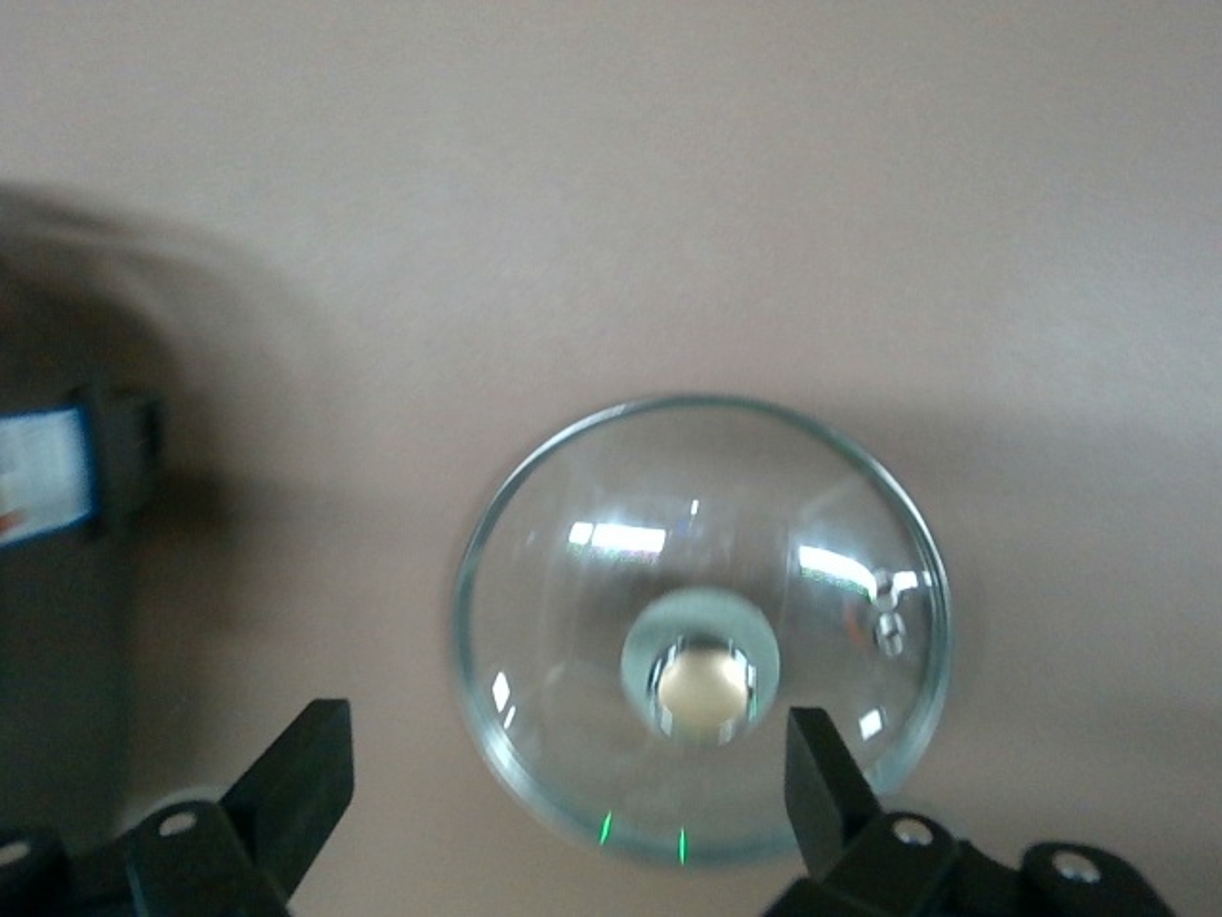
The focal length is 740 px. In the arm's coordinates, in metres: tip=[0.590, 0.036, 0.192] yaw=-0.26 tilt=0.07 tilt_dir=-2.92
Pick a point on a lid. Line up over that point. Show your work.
Lid: at (705, 627)
Where the gripper would land: (622, 545)
Offset right in the picture ≈ 0.037 m
Offset up in the picture ≈ -0.027 m
Picture right, in the arm's axes = (cos(yaw), sin(yaw)) = (cos(-0.26), sin(-0.26)) = (0.966, -0.257)
Picture up, in the arm's axes = (-sin(yaw), cos(yaw)) = (0.257, 0.966)
Move = offset right × picture right + offset up × picture up = 0.037 × (0.966, -0.257) + (-0.027) × (0.257, 0.966) = (0.029, -0.036) m
New position = tip + move = (0.590, 0.036) + (0.029, -0.036) = (0.619, 0.000) m
Length of the move = √(0.029² + (-0.036)²) = 0.046 m
Already lined up (within 0.02 m)? 0.046 ≥ 0.02, so no
